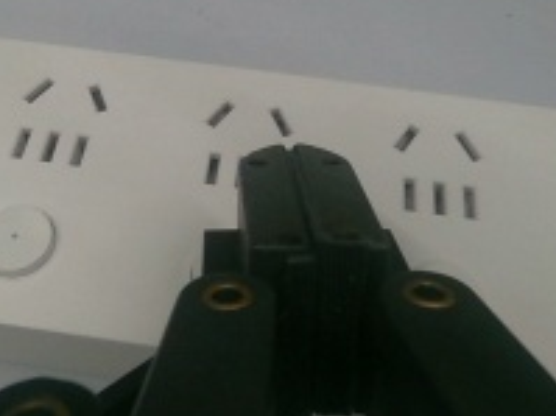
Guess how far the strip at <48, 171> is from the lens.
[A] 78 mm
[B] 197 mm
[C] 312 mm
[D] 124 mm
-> [D] 124 mm
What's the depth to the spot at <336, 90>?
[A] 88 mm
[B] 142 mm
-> [B] 142 mm
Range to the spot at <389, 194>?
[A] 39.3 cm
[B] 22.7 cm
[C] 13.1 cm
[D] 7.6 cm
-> [C] 13.1 cm
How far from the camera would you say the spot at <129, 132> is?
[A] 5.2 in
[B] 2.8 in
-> [A] 5.2 in
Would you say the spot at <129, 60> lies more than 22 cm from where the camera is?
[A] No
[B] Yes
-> [A] No
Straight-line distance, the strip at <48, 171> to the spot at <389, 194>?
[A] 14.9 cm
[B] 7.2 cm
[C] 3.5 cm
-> [B] 7.2 cm
